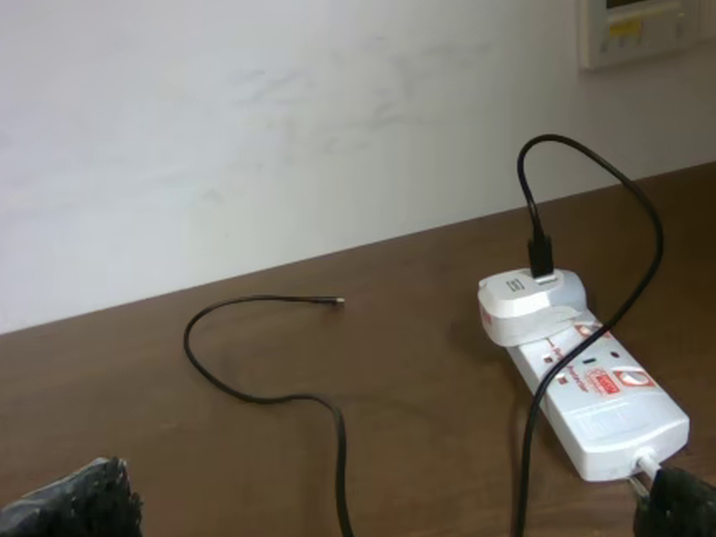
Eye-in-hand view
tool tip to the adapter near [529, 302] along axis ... 25.2cm
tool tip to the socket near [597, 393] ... 25.0cm
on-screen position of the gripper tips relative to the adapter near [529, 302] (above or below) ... below
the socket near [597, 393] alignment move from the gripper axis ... 11.8cm to the right; 11.3cm down
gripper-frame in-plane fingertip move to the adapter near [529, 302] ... 8.9cm to the right; 8.4cm down
